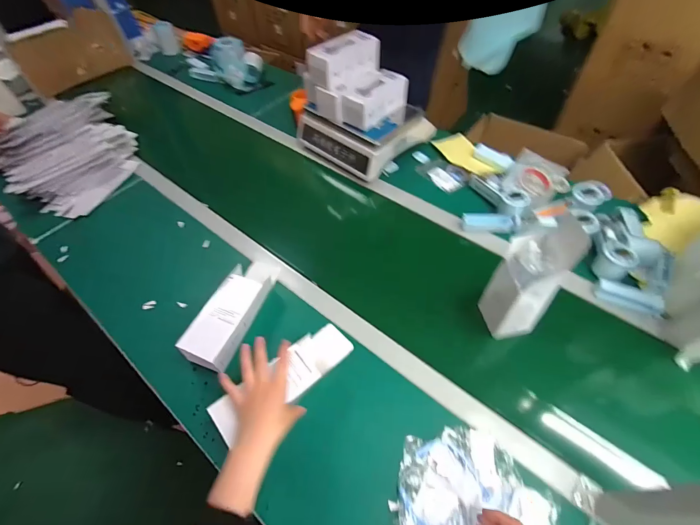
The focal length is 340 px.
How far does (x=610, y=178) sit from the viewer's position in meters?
1.399

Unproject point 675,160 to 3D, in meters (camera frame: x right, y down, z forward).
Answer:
(1.280, -0.402, 1.328)

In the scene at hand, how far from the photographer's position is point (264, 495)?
0.502 m

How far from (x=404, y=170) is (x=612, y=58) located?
1.425 meters

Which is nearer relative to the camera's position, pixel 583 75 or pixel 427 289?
pixel 427 289

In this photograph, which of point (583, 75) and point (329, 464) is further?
point (583, 75)

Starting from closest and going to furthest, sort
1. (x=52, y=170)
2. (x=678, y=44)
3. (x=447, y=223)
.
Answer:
(x=447, y=223) < (x=52, y=170) < (x=678, y=44)

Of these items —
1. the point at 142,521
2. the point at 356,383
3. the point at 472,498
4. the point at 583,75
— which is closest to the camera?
the point at 472,498

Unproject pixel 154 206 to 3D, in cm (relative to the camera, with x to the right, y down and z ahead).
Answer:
(-50.5, -14.5, 87.1)

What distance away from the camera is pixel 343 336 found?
63.8 centimetres

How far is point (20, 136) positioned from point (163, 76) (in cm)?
62.5

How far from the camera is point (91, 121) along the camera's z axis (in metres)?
1.017

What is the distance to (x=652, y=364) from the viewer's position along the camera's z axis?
682mm

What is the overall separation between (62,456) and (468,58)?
1834 mm

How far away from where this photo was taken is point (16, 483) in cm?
123.5

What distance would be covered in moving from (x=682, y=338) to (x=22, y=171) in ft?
5.024

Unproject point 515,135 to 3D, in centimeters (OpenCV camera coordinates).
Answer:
(66.6, -51.4, 136.1)

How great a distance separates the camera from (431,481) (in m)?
0.493

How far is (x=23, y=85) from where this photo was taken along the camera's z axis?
1.158 meters

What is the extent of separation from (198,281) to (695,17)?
2057 millimetres

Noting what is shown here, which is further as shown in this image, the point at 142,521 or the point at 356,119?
the point at 142,521

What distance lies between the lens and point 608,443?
2.594 ft

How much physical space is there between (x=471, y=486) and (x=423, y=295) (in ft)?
1.314
